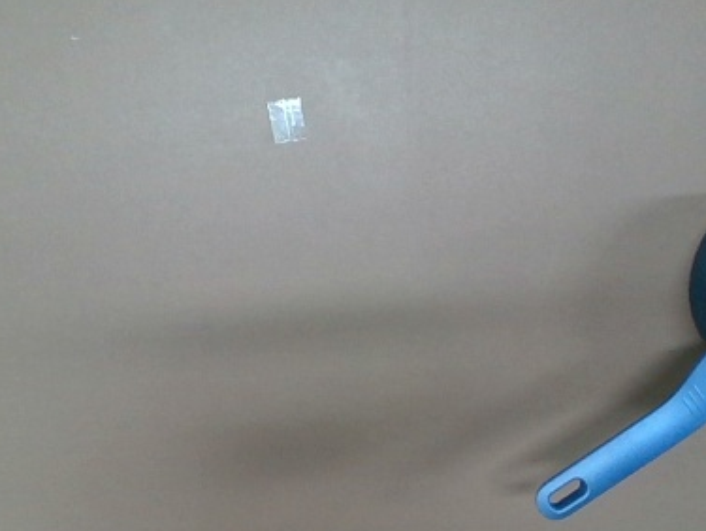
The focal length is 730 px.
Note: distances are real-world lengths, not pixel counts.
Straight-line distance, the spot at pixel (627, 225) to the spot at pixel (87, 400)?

about 44.3 cm

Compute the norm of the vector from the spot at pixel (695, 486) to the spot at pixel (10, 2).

about 64.9 cm

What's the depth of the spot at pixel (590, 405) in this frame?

about 58.0 cm

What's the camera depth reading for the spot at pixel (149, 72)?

about 54.7 cm

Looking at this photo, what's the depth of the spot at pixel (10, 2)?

about 54.2 cm

